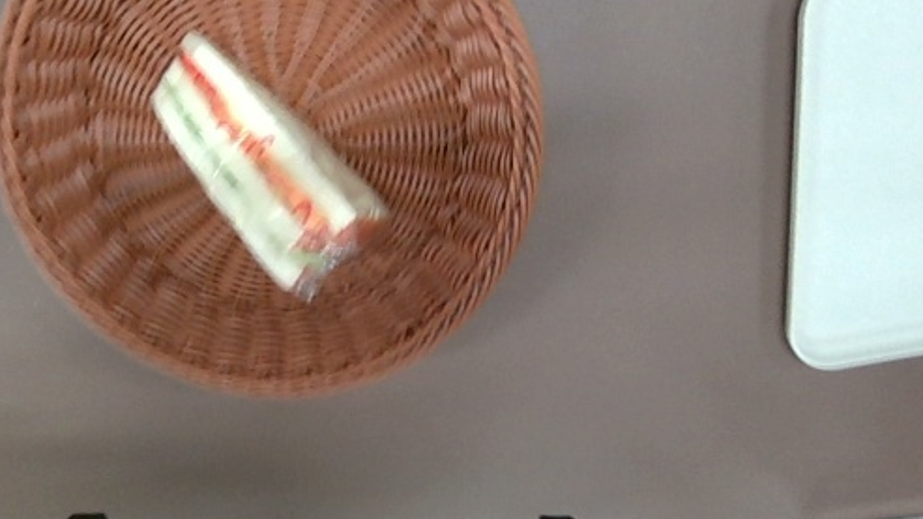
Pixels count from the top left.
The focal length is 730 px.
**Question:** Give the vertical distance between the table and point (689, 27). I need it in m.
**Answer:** 0.000

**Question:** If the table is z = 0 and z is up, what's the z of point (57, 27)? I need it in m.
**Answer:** 0.037

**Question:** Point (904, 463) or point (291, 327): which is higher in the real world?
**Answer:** point (291, 327)

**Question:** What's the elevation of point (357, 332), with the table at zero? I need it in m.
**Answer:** 0.033

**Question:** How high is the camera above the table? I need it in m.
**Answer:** 0.442

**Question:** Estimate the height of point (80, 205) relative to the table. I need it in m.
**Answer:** 0.022

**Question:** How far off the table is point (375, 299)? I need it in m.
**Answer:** 0.020

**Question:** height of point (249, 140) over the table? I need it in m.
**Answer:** 0.083

